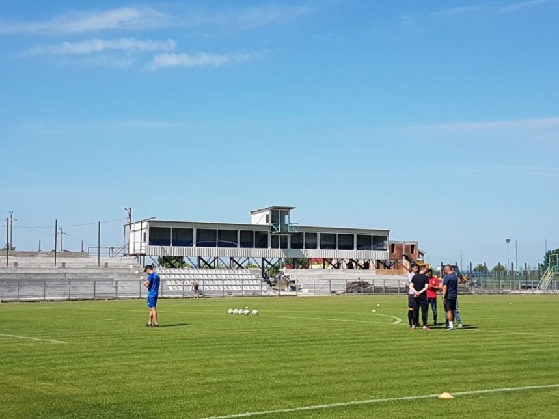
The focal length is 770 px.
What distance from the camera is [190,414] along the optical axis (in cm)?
995

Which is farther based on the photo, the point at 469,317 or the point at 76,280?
the point at 76,280

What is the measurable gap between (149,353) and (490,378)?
23.9 feet

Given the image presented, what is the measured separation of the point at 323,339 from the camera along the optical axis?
19866mm

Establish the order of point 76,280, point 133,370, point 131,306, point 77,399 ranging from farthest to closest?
point 76,280, point 131,306, point 133,370, point 77,399

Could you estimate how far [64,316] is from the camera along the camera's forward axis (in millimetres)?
31854

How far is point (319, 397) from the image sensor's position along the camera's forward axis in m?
11.1

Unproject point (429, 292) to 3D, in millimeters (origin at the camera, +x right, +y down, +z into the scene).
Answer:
(5118, 2826, 26178)

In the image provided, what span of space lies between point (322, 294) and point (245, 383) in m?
60.0

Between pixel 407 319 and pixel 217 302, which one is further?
pixel 217 302

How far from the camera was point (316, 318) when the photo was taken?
2952 cm

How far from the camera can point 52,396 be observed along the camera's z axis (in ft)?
36.9

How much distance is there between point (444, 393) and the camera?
11231 millimetres

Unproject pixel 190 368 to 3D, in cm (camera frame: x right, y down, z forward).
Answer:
(-163, 291, 1409)

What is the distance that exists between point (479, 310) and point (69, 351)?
2543 centimetres

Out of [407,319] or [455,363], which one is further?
[407,319]

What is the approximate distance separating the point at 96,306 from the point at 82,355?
1101 inches

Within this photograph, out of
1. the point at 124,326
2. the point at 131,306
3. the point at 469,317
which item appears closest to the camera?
the point at 124,326

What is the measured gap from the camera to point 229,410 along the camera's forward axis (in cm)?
1019

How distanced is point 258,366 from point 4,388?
4.59 meters

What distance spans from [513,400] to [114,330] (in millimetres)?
15027

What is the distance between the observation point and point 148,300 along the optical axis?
24785 mm

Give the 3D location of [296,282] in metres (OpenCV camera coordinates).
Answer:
(1.59, 6.86, 72.11)
